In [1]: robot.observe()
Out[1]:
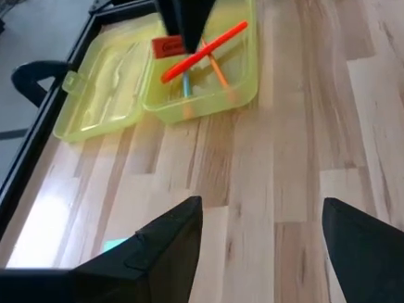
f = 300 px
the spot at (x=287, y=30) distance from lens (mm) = 401
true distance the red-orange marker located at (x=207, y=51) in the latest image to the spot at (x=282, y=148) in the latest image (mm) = 174
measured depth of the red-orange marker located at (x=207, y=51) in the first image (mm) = 395
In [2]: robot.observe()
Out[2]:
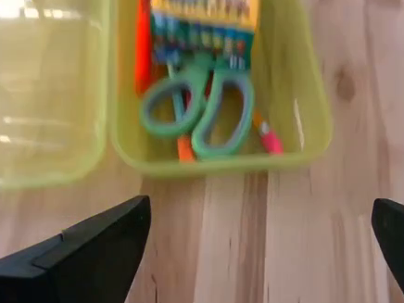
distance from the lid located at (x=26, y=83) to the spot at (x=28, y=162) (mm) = 61
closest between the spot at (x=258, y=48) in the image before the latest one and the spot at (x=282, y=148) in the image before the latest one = spot at (x=282, y=148) in the image before the latest one
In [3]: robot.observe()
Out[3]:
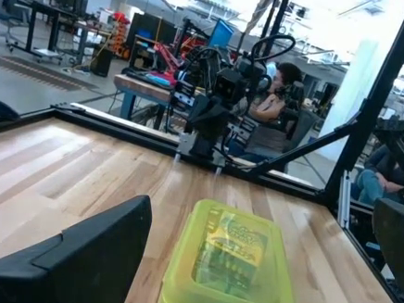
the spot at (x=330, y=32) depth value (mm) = 4395
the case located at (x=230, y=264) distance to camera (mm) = 321
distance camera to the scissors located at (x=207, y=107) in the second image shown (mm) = 210
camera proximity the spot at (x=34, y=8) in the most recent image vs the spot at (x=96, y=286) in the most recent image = spot at (x=96, y=286) in the most recent image
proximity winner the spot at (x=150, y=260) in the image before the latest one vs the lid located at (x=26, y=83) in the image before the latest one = spot at (x=150, y=260) in the image before the latest one
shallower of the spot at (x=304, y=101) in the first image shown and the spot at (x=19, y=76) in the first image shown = spot at (x=304, y=101) in the first image shown
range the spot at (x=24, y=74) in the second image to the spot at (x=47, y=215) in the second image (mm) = 108
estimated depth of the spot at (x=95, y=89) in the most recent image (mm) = 4706
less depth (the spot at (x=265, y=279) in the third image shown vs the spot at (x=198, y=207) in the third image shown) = spot at (x=265, y=279) in the third image shown
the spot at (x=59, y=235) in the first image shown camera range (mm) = 346
